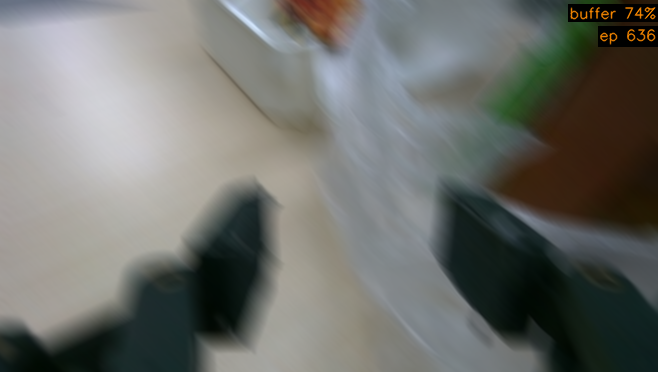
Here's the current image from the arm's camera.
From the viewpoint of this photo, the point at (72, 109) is 0.277 metres away.
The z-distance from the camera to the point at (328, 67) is 0.363 metres.
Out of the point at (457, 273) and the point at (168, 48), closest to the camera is the point at (457, 273).
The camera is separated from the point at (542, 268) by 0.068 metres.
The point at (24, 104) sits 0.276 metres from the camera.
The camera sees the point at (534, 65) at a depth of 0.158 metres.
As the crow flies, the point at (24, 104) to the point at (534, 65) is 0.369 metres.
